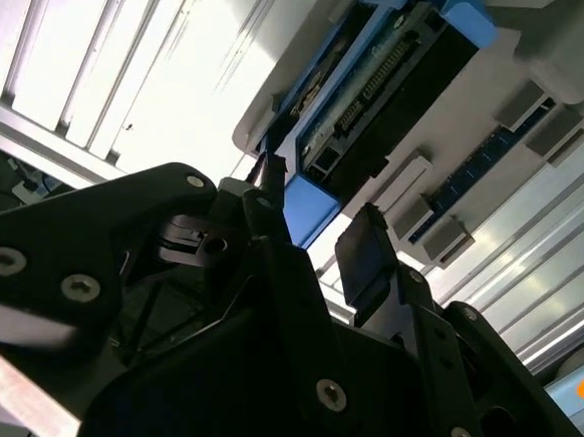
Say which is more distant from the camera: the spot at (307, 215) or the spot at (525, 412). The spot at (307, 215)
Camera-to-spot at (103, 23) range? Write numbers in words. Ten inches
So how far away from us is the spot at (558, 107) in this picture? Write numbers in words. Eleven inches
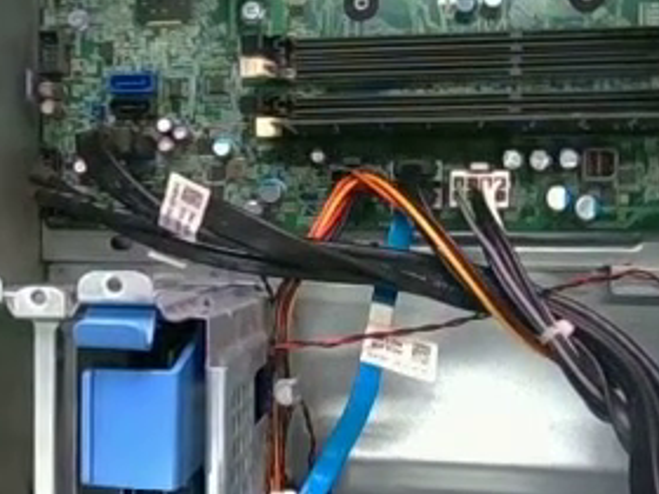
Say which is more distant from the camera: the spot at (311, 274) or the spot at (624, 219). The spot at (624, 219)
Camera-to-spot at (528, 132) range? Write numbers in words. Thirteen inches
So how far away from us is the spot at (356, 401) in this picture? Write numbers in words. Eleven inches
